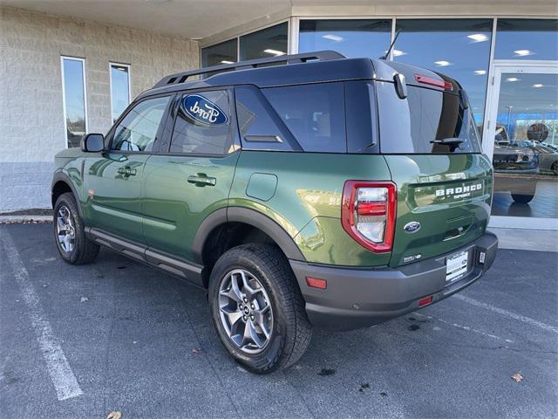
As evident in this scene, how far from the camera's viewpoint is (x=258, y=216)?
8.36 ft

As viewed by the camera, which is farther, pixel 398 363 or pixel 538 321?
pixel 538 321

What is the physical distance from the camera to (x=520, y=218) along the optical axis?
733cm

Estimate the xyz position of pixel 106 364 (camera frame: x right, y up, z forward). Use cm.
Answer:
(-117, -105, 278)

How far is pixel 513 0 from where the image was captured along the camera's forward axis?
6.55 metres

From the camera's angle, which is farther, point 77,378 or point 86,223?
point 86,223

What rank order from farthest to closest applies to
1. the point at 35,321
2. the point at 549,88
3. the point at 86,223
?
the point at 549,88 > the point at 86,223 > the point at 35,321

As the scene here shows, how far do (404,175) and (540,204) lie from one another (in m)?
6.71

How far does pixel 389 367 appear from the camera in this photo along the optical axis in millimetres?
2842

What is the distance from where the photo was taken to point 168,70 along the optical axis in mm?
9211

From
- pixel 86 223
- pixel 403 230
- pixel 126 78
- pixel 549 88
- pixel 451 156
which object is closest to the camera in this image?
pixel 403 230

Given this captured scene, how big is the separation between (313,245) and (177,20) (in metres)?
7.10

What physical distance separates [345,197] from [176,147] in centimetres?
169

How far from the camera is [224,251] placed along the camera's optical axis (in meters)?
3.11

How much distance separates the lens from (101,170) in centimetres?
404

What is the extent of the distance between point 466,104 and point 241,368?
2571 millimetres

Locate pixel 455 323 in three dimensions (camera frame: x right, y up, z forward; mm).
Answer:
(1542, -993, 3570)

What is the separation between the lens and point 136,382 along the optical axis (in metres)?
2.59

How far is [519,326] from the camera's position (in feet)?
11.6

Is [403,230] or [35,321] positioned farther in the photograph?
[35,321]

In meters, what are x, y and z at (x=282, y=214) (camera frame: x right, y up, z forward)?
(0.02, -0.03, 2.42)

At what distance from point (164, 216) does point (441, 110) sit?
87.2 inches

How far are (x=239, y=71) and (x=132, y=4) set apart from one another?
5.26m
